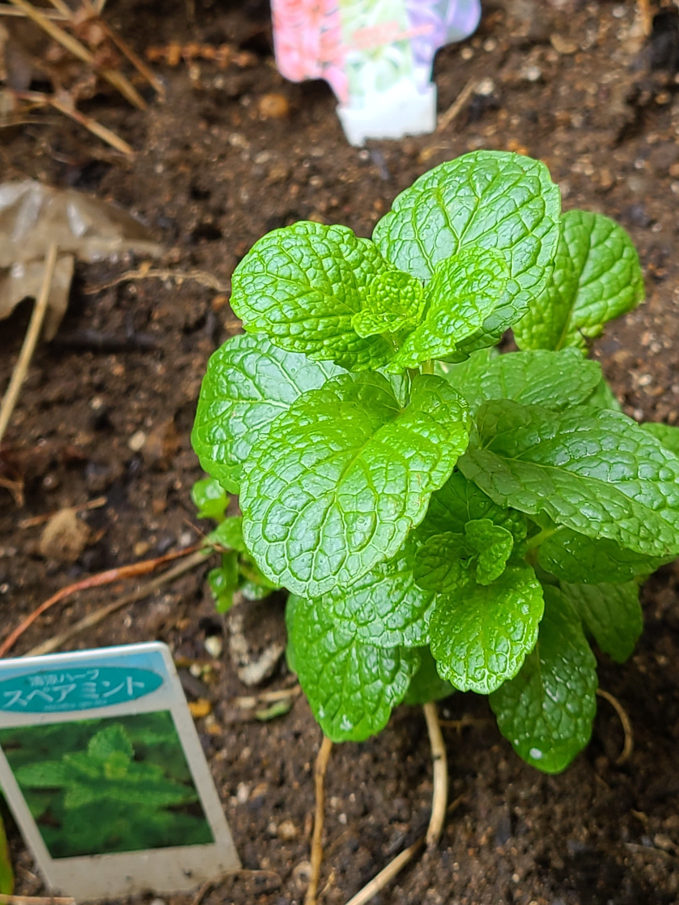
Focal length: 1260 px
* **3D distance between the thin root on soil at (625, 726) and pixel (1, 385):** 220 millimeters
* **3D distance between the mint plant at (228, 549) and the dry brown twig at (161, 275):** 121 millimeters
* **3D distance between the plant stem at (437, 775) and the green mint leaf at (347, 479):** 113 millimeters
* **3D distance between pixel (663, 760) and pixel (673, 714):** 12 millimeters
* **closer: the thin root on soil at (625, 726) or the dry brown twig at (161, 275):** the thin root on soil
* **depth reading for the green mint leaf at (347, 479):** 237 millimeters
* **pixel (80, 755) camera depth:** 297 millimeters
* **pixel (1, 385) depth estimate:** 404 millimeters
